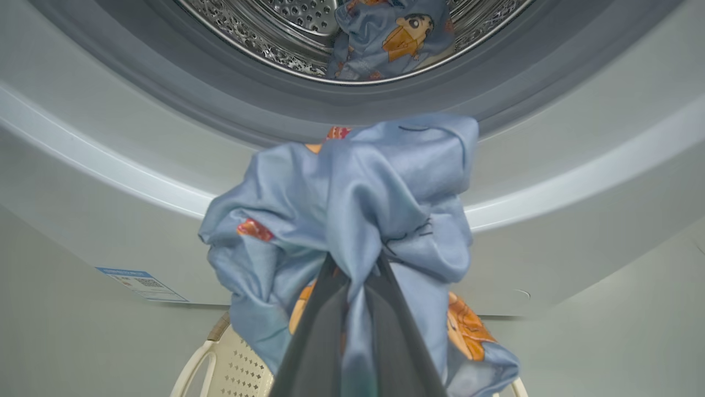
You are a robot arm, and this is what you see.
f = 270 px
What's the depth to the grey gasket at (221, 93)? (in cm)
Somewhere near 17.7 centimeters.
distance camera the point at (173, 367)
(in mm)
Estimated at 347 millimeters.
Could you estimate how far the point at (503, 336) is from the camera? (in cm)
I'd say 43.3 centimeters.
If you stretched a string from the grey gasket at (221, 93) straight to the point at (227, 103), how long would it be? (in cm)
I get 0.7 centimeters.
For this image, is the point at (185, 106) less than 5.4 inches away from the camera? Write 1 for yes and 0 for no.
0
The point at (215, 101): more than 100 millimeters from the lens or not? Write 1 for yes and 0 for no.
1
